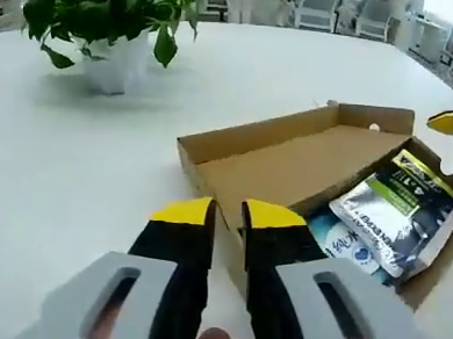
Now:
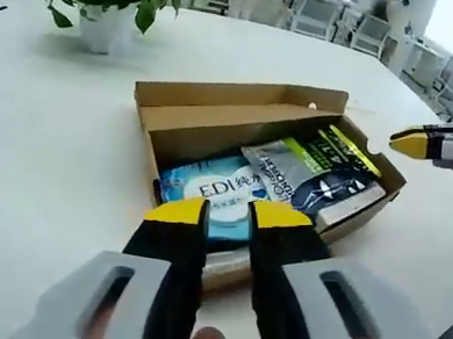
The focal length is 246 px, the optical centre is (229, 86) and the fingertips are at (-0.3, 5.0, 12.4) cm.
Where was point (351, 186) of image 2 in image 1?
[438, 218]
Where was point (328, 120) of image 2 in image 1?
[400, 146]
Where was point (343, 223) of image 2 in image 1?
[437, 260]
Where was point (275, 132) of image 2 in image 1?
[356, 175]
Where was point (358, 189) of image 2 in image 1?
[443, 219]
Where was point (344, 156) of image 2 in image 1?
[425, 185]
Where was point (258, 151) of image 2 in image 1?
[346, 203]
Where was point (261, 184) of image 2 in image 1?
[361, 243]
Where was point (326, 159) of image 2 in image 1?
[412, 194]
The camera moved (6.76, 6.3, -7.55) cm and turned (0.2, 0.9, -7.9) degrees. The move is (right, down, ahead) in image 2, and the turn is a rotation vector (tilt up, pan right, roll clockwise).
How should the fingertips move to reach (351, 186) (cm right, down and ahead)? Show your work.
Match in image 1: (438, 218)
Lens distortion: too large to triangulate
Estimated depth: about 24.7 cm
Right of the camera: about 14.4 cm
Down from the camera: about 11.8 cm
Offset = (right, down, depth) - fingertips = (14.4, 11.8, 24.7) - (-0.3, 5.0, 12.4) = (14.7, 6.8, 12.3) cm
Would closing now pinch that exact spot? no
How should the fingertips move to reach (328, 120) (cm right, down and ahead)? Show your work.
Match in image 1: (400, 146)
Lens distortion: too large to triangulate
Estimated depth: about 34.4 cm
Right of the camera: about 14.8 cm
Down from the camera: about 5.1 cm
Offset = (right, down, depth) - fingertips = (14.8, 5.1, 34.4) - (-0.3, 5.0, 12.4) = (15.1, 0.1, 22.0) cm
Would closing now pinch that exact spot? no
